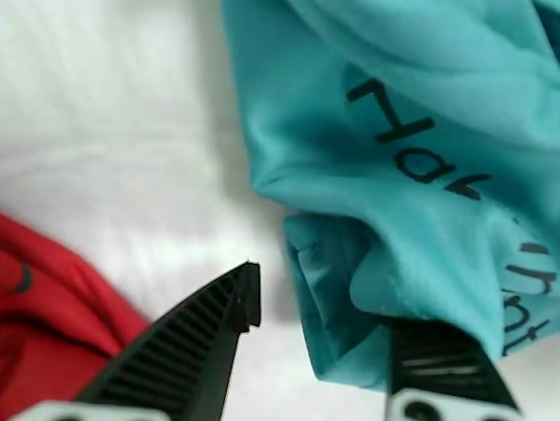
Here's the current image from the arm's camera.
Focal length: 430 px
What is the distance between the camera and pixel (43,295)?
0.125 m.
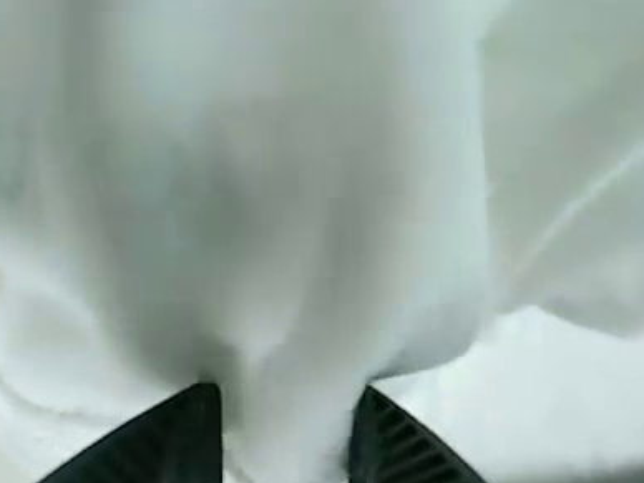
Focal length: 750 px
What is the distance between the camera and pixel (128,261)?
0.141 m.
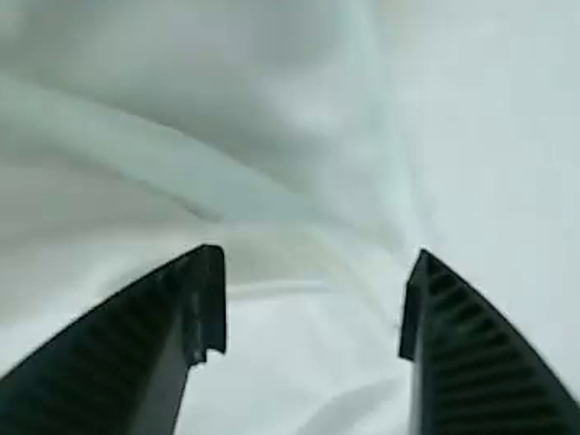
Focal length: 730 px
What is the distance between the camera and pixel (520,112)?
0.162 m.
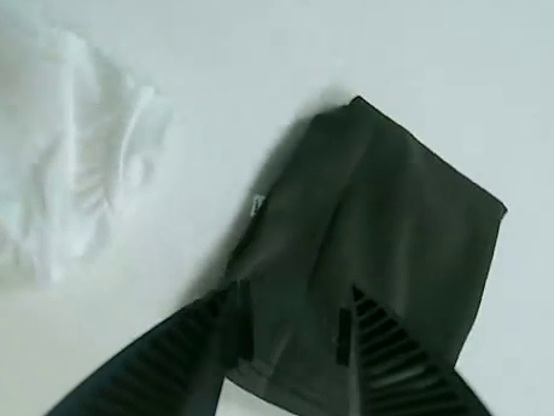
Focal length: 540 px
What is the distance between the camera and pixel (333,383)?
0.278 m.
